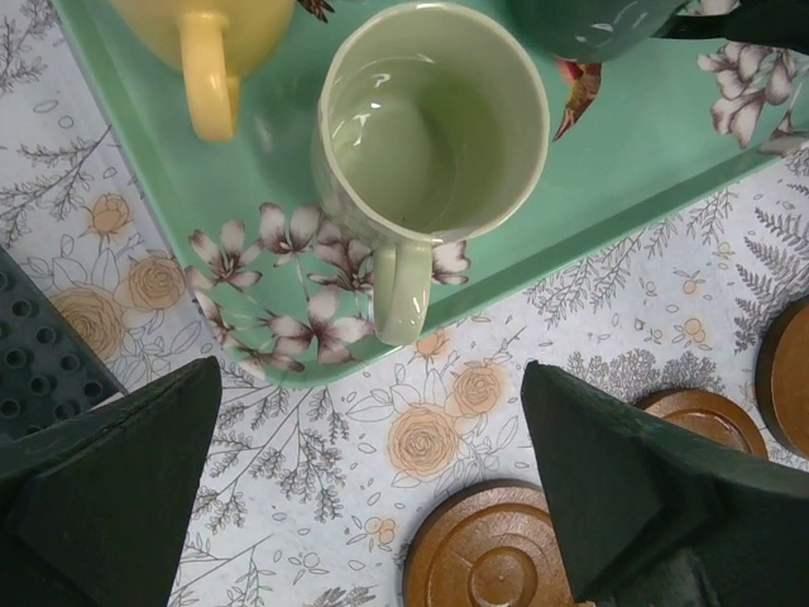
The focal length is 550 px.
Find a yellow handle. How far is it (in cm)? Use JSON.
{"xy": [210, 85], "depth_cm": 17.9}
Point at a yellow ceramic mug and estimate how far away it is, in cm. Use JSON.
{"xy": [210, 37], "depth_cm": 17.8}
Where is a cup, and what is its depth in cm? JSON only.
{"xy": [430, 138], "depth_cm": 28.3}
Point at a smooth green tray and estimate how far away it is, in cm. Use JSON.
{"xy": [642, 157], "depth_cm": 31.3}
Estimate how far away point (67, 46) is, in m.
0.258
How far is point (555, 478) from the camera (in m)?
0.125
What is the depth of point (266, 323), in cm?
27.5
